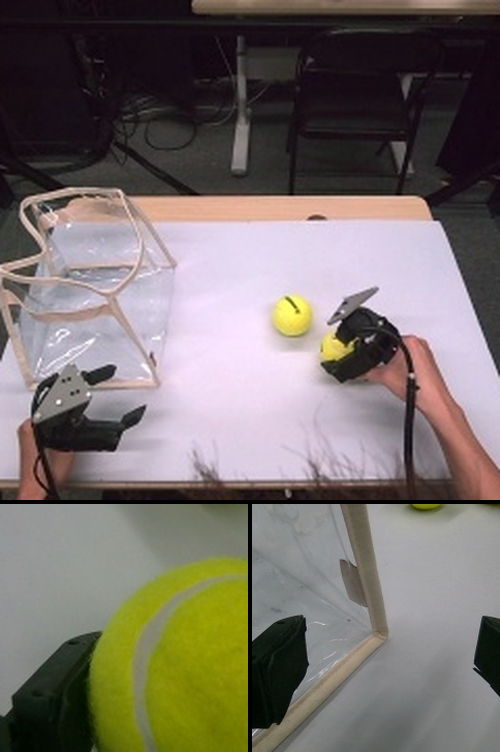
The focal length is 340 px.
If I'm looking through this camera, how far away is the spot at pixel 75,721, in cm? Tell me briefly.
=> The camera is 7.5 centimetres from the spot at pixel 75,721.
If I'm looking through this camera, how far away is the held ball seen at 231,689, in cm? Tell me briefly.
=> The camera is 5.7 centimetres from the held ball seen at 231,689.
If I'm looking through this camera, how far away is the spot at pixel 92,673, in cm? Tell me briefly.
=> The camera is 7.8 centimetres from the spot at pixel 92,673.
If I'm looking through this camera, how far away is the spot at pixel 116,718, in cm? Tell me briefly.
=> The camera is 6.8 centimetres from the spot at pixel 116,718.
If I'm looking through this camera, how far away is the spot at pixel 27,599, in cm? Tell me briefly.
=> The camera is 13.1 centimetres from the spot at pixel 27,599.
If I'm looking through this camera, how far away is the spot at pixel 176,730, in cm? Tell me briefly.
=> The camera is 6.0 centimetres from the spot at pixel 176,730.
